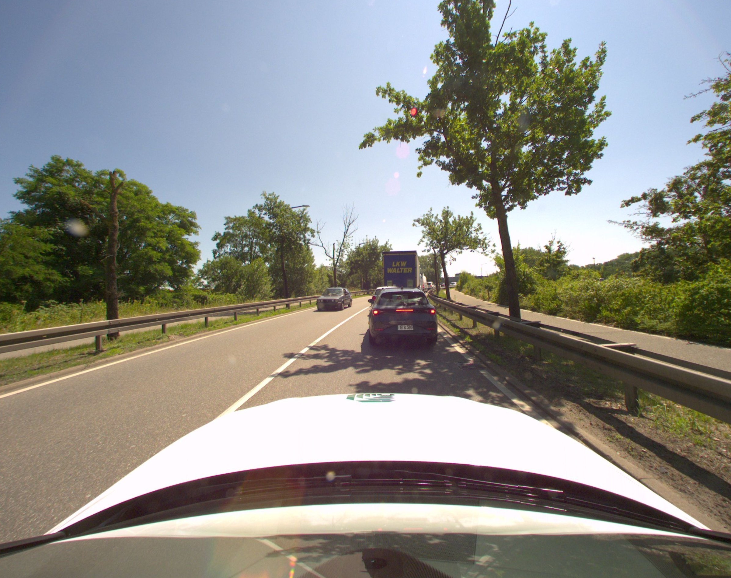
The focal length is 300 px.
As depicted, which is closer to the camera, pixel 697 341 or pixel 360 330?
pixel 697 341

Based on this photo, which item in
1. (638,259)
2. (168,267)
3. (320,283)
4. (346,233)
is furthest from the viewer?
(320,283)

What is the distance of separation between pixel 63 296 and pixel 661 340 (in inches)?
1130

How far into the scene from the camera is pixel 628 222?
14412 mm

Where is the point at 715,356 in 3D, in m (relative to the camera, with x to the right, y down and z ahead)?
(5.69, 1.09, 4.81)

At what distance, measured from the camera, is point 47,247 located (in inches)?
709

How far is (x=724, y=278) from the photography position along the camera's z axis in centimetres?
563

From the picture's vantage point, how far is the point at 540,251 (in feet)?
71.2

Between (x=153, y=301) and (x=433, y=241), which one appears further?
(x=153, y=301)

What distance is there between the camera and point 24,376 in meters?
5.05

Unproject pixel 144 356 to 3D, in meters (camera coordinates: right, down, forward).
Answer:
(-4.93, 1.48, 6.63)

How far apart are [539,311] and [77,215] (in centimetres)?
2997

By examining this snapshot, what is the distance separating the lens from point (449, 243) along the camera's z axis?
17.8 meters

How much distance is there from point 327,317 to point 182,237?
1749cm

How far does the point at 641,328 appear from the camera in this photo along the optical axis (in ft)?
24.0

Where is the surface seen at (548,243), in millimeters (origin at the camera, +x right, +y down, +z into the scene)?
(13381, -3279, 21542)

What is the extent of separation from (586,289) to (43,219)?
104 ft

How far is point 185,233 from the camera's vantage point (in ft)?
88.6

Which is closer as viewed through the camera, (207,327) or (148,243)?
(207,327)

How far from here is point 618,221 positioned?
47.6 ft

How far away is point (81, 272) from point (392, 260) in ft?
66.5

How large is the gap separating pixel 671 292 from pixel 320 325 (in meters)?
10.3

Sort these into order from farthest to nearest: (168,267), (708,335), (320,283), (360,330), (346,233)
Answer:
(320,283) → (346,233) → (168,267) → (360,330) → (708,335)
